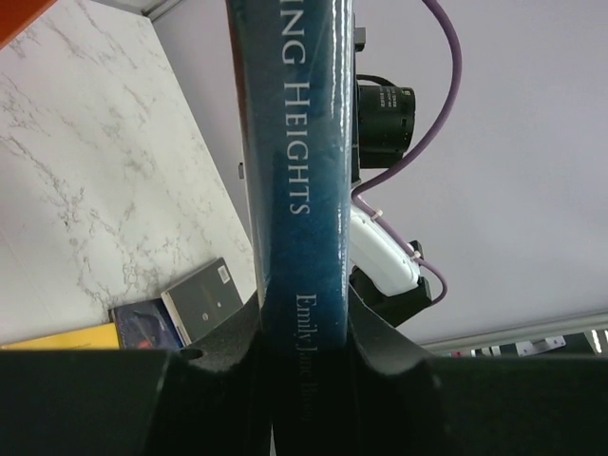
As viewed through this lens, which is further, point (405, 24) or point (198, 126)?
point (198, 126)

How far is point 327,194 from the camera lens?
7.2cm

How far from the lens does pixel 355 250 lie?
0.44m

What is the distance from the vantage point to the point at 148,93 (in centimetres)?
79.1

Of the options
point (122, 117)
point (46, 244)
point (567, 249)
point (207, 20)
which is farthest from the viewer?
point (207, 20)

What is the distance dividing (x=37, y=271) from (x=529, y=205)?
0.90 metres

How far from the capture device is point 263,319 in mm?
85

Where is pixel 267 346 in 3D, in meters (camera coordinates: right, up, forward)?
(-0.009, -0.024, 0.077)

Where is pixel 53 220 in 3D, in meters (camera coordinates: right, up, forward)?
(-0.369, 0.012, 0.531)

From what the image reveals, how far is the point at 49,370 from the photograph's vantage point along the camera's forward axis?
0.03 metres

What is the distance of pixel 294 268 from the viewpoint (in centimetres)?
7.8

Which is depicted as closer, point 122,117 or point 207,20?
point 122,117

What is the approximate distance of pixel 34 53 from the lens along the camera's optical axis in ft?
1.91

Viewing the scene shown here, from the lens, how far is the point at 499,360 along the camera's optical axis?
1.33 inches

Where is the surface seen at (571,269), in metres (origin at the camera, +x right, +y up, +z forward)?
(0.576, -0.088, 0.812)

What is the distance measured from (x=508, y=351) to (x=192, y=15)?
115.0 centimetres

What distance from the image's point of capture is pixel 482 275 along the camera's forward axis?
87.3 cm

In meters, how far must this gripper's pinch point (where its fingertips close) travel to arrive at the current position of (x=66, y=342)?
0.48

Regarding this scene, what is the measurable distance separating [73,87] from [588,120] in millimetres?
948

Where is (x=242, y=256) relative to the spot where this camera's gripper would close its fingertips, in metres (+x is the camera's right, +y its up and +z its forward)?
(-0.165, -0.048, 0.778)

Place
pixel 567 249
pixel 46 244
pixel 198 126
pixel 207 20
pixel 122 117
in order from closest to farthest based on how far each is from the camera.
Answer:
pixel 46 244, pixel 122 117, pixel 567 249, pixel 207 20, pixel 198 126

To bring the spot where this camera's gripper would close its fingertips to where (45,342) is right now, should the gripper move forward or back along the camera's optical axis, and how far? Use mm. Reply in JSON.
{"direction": "forward", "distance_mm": 314}

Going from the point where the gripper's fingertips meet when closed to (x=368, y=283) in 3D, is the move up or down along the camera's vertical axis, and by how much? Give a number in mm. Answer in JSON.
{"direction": "down", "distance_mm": 58}

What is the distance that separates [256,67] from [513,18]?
2.732ft

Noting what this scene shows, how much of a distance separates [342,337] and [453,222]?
2.731 feet

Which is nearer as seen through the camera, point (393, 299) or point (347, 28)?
point (347, 28)

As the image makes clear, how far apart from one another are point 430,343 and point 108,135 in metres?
0.87
